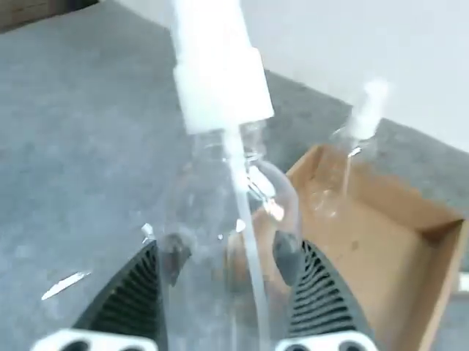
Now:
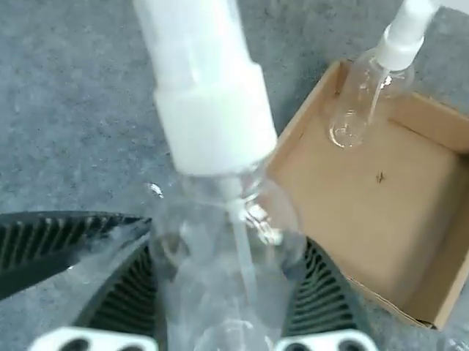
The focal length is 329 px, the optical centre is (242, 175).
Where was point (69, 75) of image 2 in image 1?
[85, 138]
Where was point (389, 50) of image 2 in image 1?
[357, 122]
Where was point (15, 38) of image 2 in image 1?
[44, 105]
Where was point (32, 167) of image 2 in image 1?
[30, 206]
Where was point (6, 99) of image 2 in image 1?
[21, 149]
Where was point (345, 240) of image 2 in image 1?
hidden
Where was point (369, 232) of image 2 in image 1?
hidden
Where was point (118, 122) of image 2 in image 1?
[121, 177]
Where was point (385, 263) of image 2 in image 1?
hidden
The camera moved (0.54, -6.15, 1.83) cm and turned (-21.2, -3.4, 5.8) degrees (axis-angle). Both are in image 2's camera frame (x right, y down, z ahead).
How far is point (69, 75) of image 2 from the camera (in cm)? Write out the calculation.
In image 1: (85, 138)
Lens distortion: small
Corrected for the turn = (85, 138) rotated by (21.2, 3.4, -5.8) degrees = (83, 24)
Parallax in y = 24 - 75 = -51 px
Pixels from centre = 24 - 175 = -151 px
Depth = (focal length * move down - pixels from centre * move ahead) / parallax = (329 * (-6.15) - (-151) * 1.83) / (-51) = (-2023.35 - (-276.33)) / (-51) = -1747.02 / (-51) = 34.3 cm
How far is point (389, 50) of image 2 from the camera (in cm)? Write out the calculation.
In image 1: (357, 122)
Lens distortion: small
Corrected for the turn = (357, 122) rotated by (21.2, 3.4, -5.8) degrees = (385, -36)
Parallax in y = -36 - 50 = -86 px
Pixels from centre = -36 - 175 = -211 px
Depth = (focal length * move down - pixels from centre * move ahead) / parallax = (329 * (-6.15) - (-211) * 1.83) / (-86) = (-2023.35 - (-386.13)) / (-86) = -1637.22 / (-86) = 19.0 cm
